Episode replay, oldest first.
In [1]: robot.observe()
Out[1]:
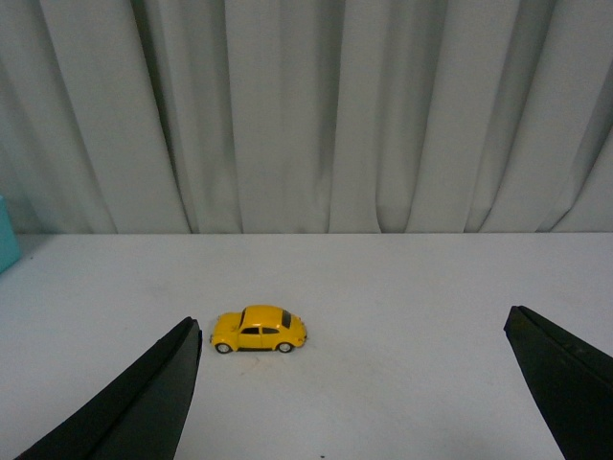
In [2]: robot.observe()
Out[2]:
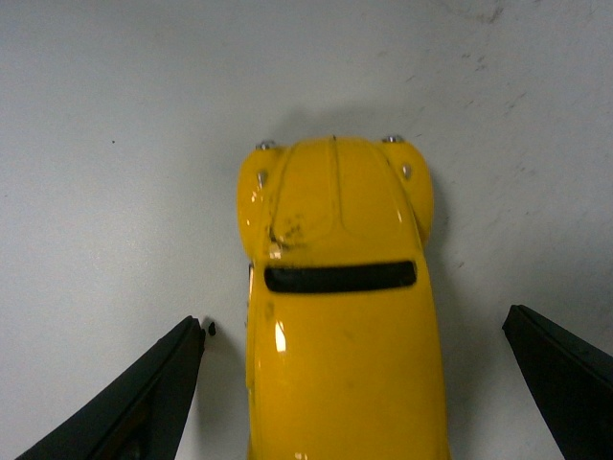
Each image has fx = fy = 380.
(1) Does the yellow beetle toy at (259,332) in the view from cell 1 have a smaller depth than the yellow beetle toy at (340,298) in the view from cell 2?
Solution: nope
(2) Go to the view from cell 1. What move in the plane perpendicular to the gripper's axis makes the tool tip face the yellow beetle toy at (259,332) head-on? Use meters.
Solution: left by 0.06 metres / down by 0.21 metres
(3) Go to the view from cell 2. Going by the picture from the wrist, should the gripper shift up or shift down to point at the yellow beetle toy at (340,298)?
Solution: up
